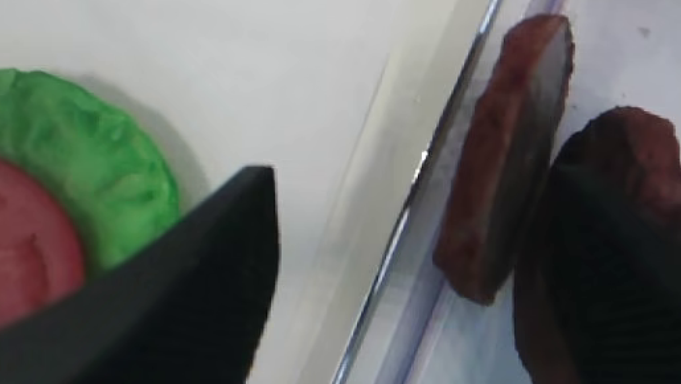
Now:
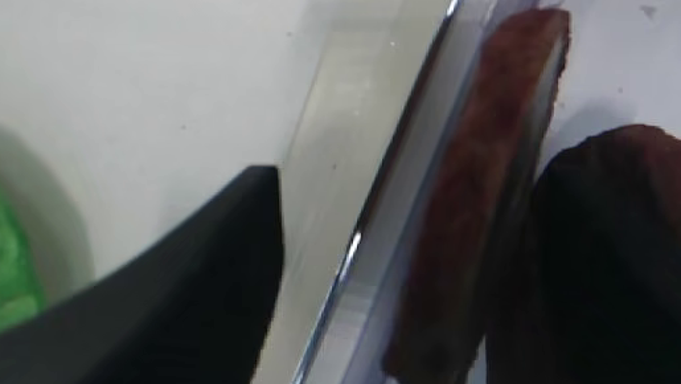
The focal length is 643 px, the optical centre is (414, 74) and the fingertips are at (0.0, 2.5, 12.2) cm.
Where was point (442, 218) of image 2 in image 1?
[474, 145]
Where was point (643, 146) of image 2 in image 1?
[625, 117]
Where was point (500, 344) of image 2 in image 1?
[523, 286]
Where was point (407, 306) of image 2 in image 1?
[451, 204]
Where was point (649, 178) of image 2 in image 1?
[628, 136]
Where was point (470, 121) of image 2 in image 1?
[493, 82]
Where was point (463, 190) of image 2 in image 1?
[488, 127]
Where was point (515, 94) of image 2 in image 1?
[523, 64]
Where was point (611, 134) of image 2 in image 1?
[605, 114]
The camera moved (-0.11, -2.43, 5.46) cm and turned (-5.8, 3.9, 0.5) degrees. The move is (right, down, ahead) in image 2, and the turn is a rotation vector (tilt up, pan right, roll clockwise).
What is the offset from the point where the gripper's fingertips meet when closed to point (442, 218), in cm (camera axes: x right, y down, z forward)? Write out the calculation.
Same point in image 1: (474, 145)
Lens distortion: small
Without the rotation = (474, 145) rotated by (5.8, -3.9, -0.5) degrees = (430, 79)
Shift in y = 79 − 218 = -139 px
Pixels from centre = 79 − 74 = 5 px
Depth = (focal length × move down − pixels from centre × move ahead) / shift = (643 × (-2.43) − 5 × 5.46) / (-139) = (-1562.49 − 27.3) / (-139) = -1589.79 / (-139) = 11.4 cm
Right of the camera = (x − centre x) × depth / focal length = (442 − 414) × 11.4 / 643 = 0.5 cm
Down from the camera = (y − centre y) × depth / focal length = (218 − 74) × 11.4 / 643 = 2.6 cm
From the fingertips = (right, down, depth) − fingertips = (0.5, 2.6, 11.4) − (0.0, 2.5, 12.2) = (0.5, 0.1, -0.8) cm
Would the fingertips close on that exact spot? yes
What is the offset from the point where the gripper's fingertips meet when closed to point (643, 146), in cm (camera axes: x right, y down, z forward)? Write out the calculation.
Same point in image 1: (625, 117)
Lens distortion: small
Without the rotation = (625, 117) rotated by (5.8, -3.9, -0.5) degrees = (577, 50)
Shift in y = 50 − 146 = -96 px
Pixels from centre = 50 − 74 = -24 px
Depth = (focal length × move down − pixels from centre × move ahead) / shift = (643 × (-2.43) − (-24) × 5.46) / (-96) = (-1562.49 − (-131.04)) / (-96) = -1431.45 / (-96) = 14.9 cm
Right of the camera = (x − centre x) × depth / focal length = (643 − 414) × 14.9 / 643 = 5.3 cm
Down from the camera = (y − centre y) × depth / focal length = (146 − 74) × 14.9 / 643 = 1.7 cm
From the fingertips = (right, down, depth) − fingertips = (5.3, 1.7, 14.9) − (0.0, 2.5, 12.2) = (5.3, -0.8, 2.7) cm
Would the fingertips close on that exact spot? no
